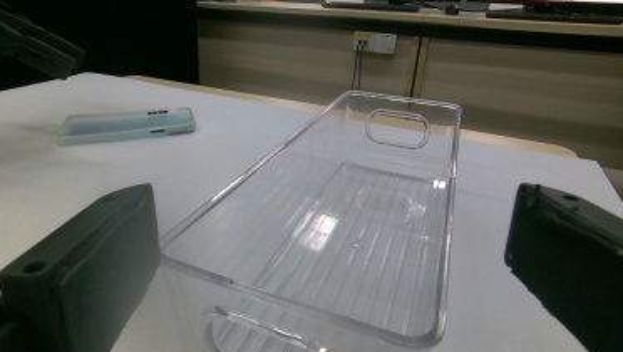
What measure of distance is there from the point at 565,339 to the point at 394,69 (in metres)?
1.443

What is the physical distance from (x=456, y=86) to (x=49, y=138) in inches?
56.23

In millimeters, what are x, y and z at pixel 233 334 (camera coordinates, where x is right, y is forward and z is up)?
(-36, 168, -74)

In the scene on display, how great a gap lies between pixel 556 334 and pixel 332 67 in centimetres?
149.5

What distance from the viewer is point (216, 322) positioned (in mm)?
144

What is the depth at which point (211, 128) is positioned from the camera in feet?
1.444

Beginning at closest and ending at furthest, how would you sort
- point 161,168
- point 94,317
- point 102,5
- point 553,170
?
point 94,317 → point 161,168 → point 553,170 → point 102,5

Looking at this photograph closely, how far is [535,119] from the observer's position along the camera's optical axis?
143.5 cm

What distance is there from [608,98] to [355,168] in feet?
4.705

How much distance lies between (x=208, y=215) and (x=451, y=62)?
149.3cm

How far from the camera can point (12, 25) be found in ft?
1.115

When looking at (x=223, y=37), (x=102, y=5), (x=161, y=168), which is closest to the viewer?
(x=161, y=168)

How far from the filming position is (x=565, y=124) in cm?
140.9

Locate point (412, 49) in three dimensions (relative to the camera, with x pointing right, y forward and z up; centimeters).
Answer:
(40.5, 146.4, 50.7)

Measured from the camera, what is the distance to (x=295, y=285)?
219 mm

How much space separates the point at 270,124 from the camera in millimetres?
455

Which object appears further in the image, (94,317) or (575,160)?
(575,160)

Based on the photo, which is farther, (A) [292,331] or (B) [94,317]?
(A) [292,331]

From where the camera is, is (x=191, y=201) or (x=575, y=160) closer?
(x=191, y=201)

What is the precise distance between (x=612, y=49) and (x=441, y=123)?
3.266ft

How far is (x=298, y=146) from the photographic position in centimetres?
23.8

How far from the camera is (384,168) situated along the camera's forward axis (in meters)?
0.352

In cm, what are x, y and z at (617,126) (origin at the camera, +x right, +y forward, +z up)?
(111.8, 136.0, 18.1)
